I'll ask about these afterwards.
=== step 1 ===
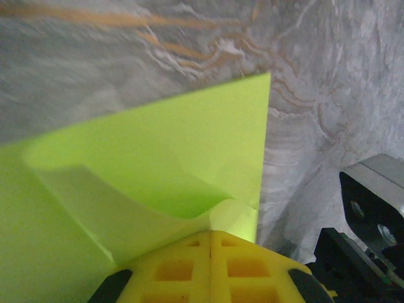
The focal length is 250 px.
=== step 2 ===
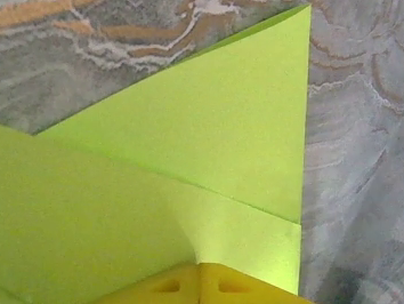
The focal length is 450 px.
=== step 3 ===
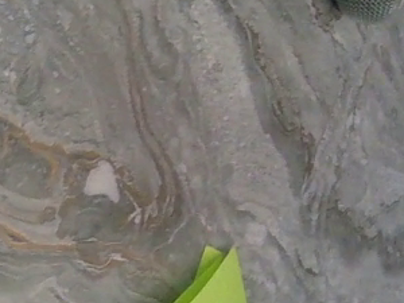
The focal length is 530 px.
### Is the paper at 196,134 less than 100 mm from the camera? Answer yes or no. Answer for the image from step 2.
yes

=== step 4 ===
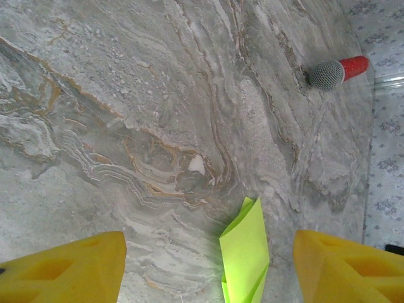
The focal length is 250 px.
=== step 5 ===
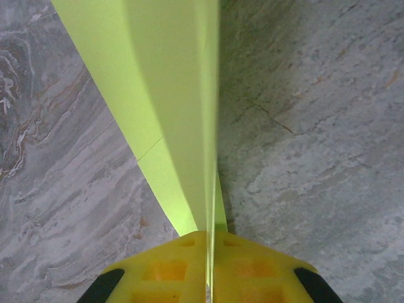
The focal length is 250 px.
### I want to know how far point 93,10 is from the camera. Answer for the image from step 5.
114 mm

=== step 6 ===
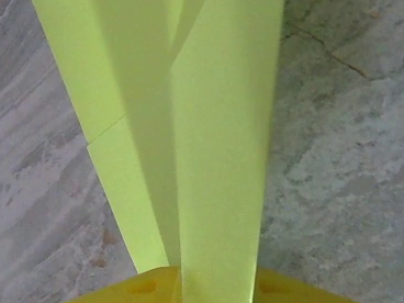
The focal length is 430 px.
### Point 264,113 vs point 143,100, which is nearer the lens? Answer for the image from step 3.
point 143,100

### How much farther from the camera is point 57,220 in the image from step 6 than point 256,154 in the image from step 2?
28 mm

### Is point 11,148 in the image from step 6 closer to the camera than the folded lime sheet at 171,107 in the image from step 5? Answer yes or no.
no

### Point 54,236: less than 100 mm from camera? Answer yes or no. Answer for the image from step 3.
no

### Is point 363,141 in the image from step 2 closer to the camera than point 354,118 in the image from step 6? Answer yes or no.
no

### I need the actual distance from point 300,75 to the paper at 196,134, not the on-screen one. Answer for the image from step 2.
32 mm

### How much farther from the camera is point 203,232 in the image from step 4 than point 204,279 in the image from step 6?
162 mm

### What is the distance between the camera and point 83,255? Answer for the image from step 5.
129 mm

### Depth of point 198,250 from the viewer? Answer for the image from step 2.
90 mm

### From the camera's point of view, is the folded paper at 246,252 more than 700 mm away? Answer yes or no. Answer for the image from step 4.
no

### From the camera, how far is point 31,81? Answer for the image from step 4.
152 mm

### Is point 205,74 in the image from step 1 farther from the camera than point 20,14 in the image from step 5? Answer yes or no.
no

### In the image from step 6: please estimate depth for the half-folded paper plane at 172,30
96 mm

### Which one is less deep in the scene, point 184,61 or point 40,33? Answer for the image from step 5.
point 184,61

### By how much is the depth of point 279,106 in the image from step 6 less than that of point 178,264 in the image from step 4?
134 mm

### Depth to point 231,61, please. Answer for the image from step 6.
87 mm

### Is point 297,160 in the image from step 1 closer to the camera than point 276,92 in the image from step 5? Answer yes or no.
no

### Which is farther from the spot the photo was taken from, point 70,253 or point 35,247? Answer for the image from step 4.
point 35,247

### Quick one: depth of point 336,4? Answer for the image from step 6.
89 mm

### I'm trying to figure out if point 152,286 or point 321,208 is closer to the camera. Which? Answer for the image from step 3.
point 152,286

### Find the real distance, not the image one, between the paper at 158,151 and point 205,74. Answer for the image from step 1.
25 mm

